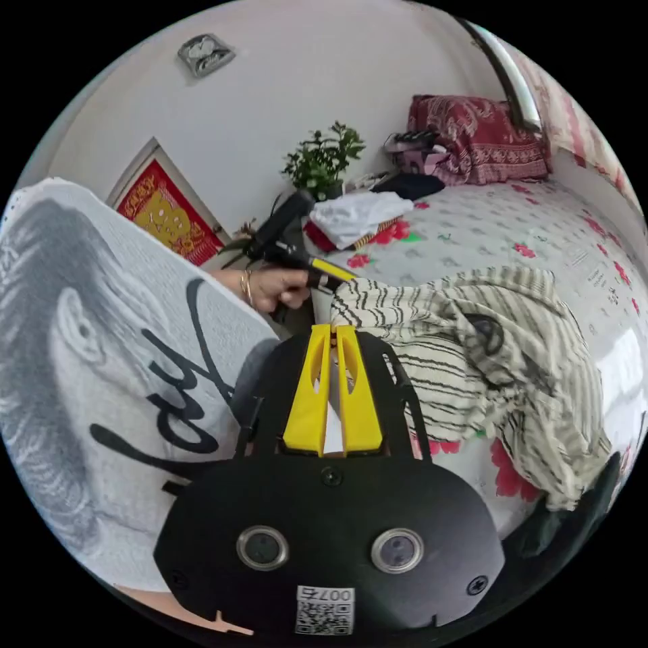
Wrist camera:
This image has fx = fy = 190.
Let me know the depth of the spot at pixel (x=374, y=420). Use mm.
65 mm

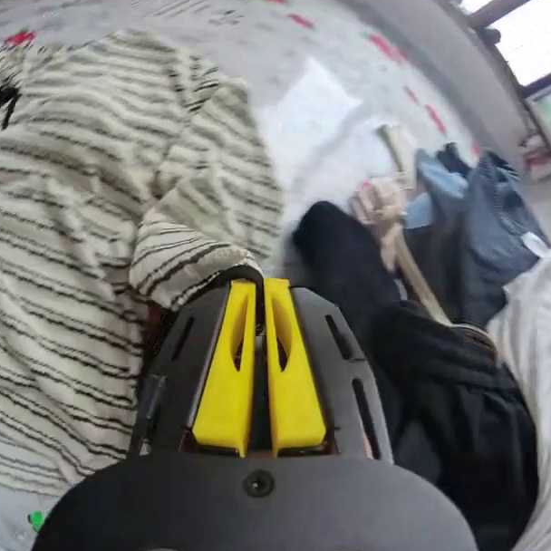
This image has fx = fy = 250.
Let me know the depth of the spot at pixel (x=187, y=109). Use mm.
303 mm

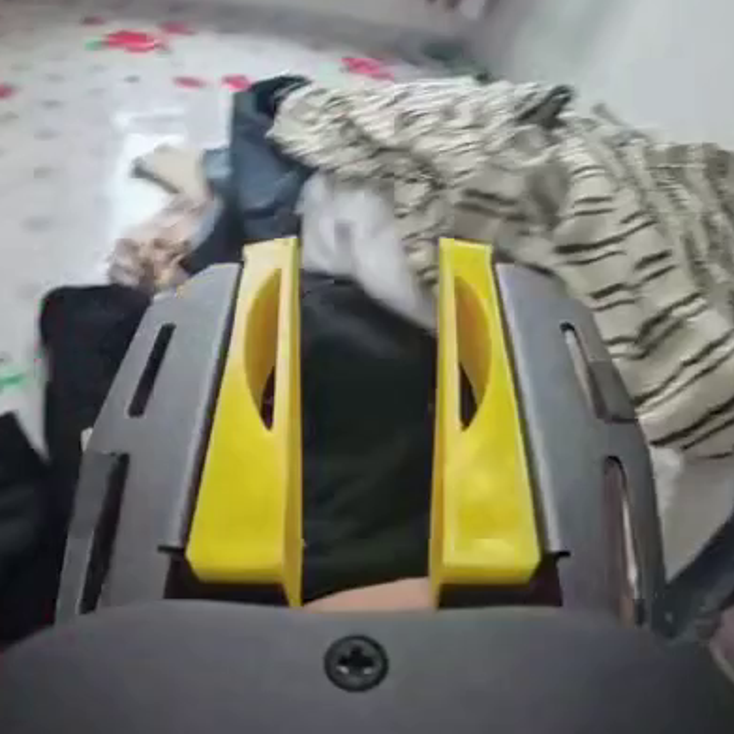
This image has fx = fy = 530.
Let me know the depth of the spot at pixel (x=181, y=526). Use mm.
68 mm

